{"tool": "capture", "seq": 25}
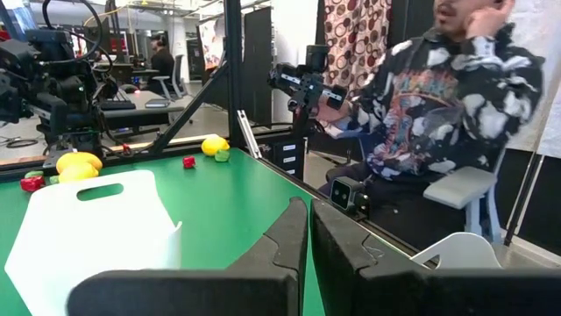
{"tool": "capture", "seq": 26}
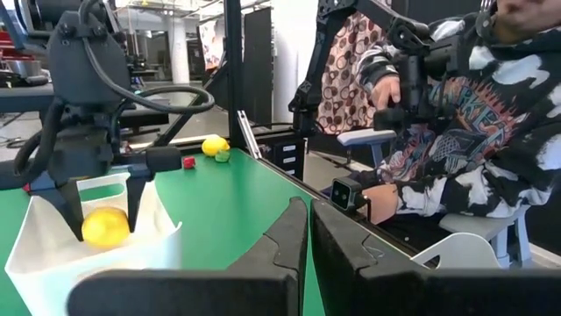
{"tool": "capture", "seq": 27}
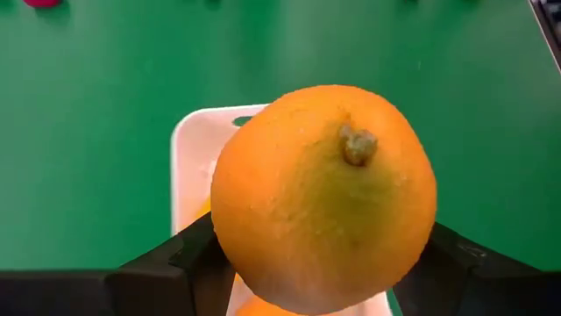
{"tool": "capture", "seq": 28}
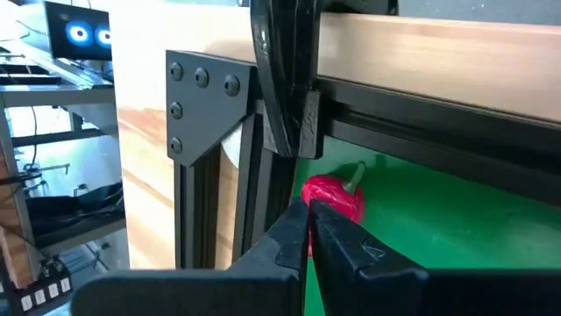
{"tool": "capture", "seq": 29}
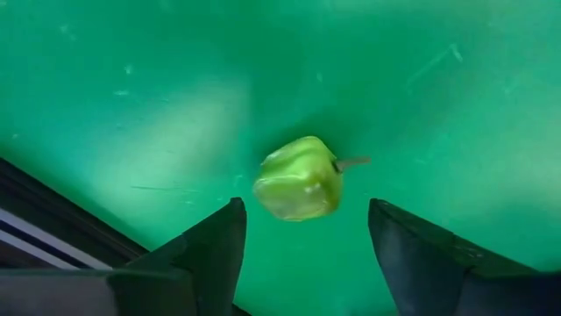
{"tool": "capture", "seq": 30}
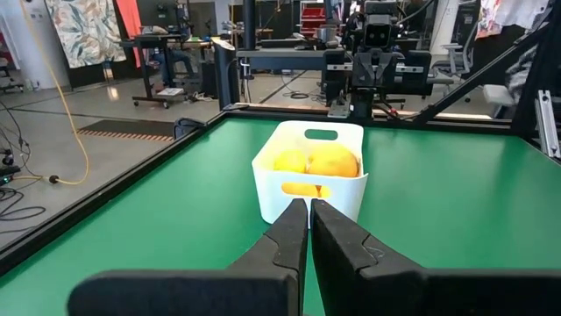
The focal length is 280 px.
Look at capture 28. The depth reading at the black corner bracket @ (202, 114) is 13 cm.
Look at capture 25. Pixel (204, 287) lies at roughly 4 cm from the camera.
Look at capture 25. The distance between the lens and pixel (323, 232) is 8 cm.
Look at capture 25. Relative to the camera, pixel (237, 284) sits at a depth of 4 cm.
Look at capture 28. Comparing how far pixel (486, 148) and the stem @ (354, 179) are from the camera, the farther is the stem @ (354, 179).
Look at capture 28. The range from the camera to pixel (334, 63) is 11 cm.
